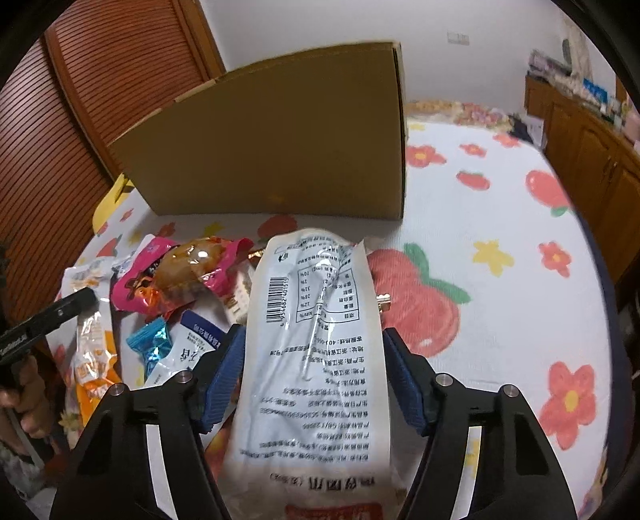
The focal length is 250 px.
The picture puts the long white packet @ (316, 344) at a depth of 91mm.
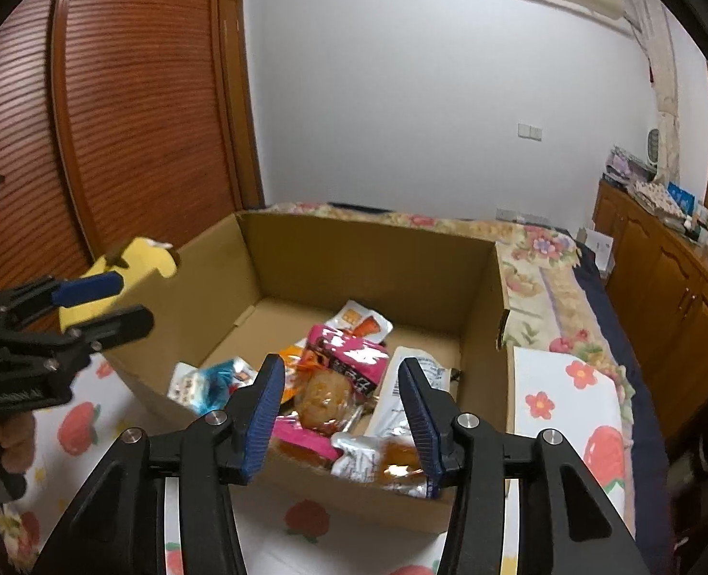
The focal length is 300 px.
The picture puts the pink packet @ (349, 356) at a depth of 245mm.
